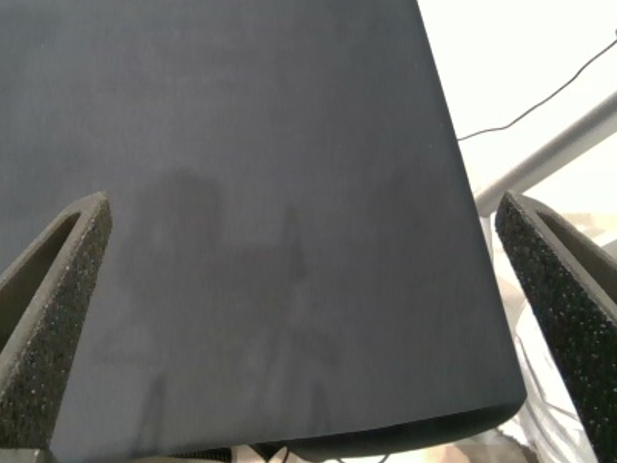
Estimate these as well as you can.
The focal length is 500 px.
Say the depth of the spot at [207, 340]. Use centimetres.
Its depth is about 32.8cm.
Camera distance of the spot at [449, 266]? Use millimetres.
The depth is 386mm.
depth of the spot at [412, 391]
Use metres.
Somewhere near 0.348m.
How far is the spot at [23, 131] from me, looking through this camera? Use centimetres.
Roughly 34.6cm from the viewpoint.
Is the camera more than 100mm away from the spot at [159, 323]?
Yep
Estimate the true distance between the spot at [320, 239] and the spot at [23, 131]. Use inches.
Roughly 9.1in in a straight line.
